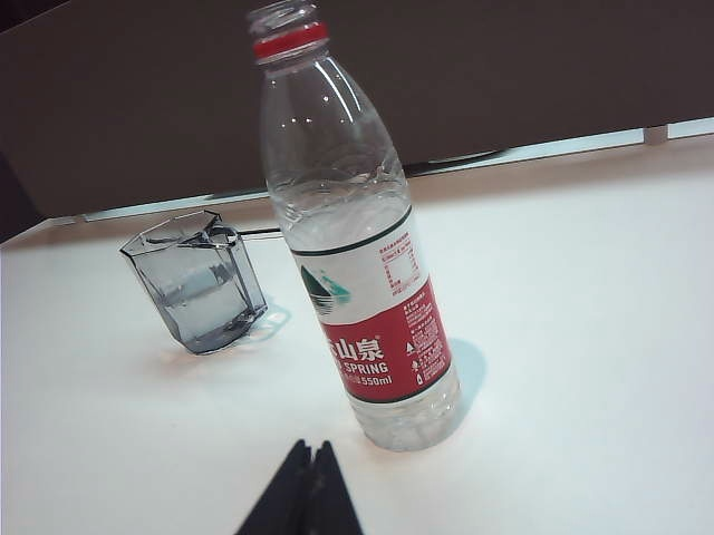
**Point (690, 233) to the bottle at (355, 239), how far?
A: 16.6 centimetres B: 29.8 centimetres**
B: 29.8 centimetres

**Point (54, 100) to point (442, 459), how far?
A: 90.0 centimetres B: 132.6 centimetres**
A: 90.0 centimetres

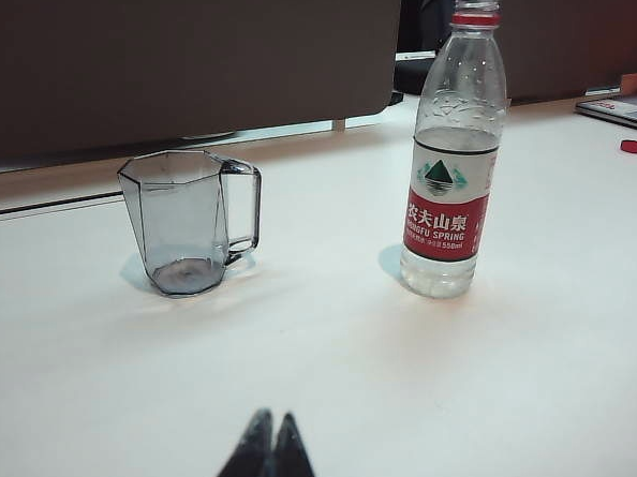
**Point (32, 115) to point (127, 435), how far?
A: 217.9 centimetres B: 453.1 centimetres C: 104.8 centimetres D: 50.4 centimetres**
D: 50.4 centimetres

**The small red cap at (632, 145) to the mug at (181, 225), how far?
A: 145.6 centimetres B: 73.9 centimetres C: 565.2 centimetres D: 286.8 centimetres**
B: 73.9 centimetres

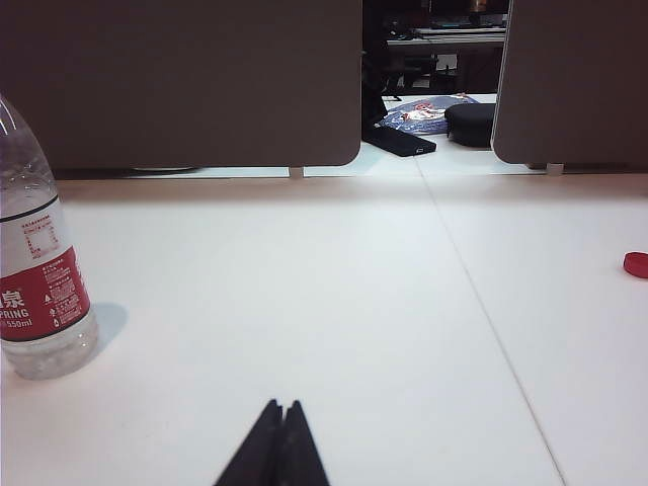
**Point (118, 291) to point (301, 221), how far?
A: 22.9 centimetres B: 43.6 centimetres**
A: 22.9 centimetres

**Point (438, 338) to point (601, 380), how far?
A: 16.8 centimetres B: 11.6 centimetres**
B: 11.6 centimetres

